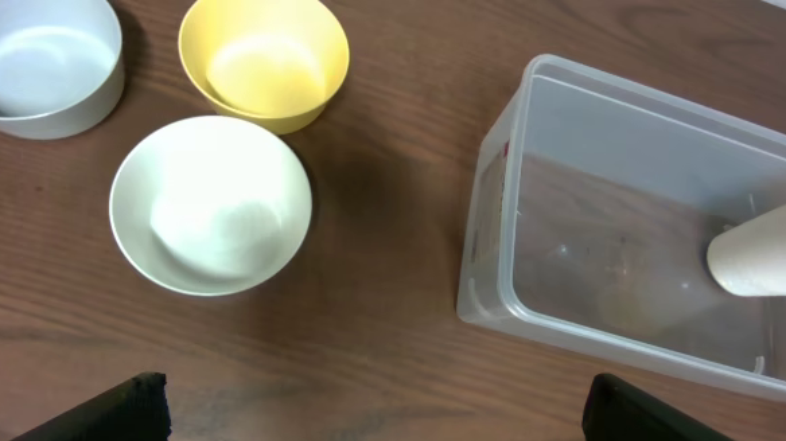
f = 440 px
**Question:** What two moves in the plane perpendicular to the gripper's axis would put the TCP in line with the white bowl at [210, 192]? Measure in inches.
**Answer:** The sideways and vertical offset from the gripper's axis to the white bowl at [210, 192] is 4.5 in to the left and 1.3 in down.

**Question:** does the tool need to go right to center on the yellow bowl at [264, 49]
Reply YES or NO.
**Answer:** NO.

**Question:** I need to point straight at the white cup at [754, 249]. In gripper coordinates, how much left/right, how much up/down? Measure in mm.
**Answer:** Aligning the claw with the white cup at [754, 249] in gripper coordinates takes 297 mm to the right and 79 mm down.

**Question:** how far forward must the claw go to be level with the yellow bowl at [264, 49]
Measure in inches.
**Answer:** The yellow bowl at [264, 49]: 12.7 in.

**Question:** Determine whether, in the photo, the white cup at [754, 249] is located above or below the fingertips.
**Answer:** In the photo, the white cup at [754, 249] is above the fingertips.

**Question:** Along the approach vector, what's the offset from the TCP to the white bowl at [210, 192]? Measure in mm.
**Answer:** About 225 mm.

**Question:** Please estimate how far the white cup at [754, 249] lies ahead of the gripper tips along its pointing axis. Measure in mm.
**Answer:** 228 mm or so.

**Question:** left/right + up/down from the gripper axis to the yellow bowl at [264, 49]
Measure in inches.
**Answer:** Shift 3.4 in to the left and 2.3 in up.

